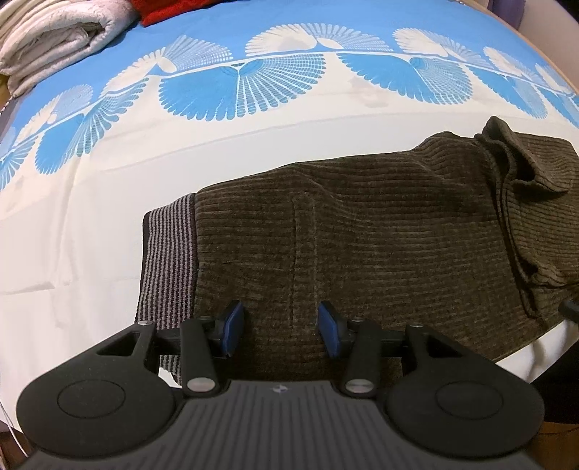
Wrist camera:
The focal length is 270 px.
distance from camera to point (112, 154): 12 inches
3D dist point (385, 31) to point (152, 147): 21 inches
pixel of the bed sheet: (224, 145)
